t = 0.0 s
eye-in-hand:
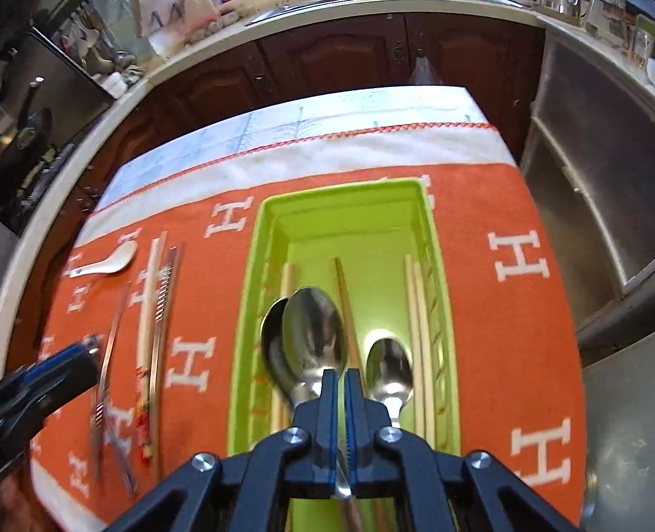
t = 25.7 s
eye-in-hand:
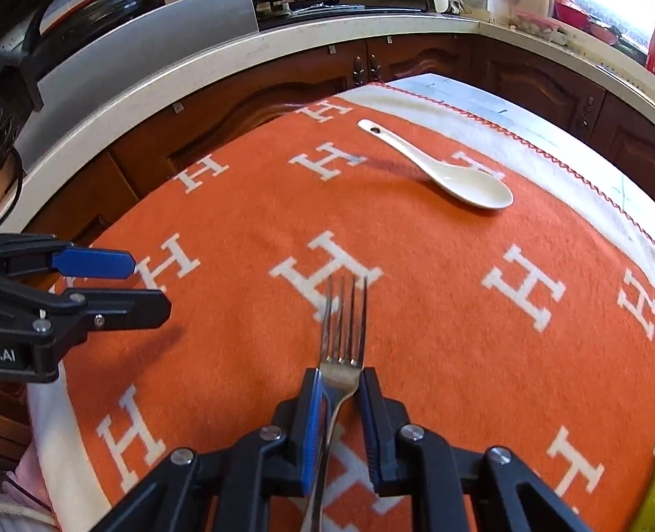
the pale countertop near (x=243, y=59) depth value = 27 cm
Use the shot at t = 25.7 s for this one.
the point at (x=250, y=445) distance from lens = 7 cm
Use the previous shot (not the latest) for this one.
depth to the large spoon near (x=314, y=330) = 17 cm
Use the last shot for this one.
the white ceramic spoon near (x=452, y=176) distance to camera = 19 cm
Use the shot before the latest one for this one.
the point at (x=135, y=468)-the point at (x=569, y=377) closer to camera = The point at (x=569, y=377)
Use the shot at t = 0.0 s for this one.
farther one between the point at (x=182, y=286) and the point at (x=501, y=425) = The point at (x=182, y=286)
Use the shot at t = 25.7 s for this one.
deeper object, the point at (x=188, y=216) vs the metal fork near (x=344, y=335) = The point at (x=188, y=216)
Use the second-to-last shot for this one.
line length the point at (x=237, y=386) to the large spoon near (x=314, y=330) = 6 cm
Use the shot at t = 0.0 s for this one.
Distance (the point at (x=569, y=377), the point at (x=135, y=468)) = 35 cm
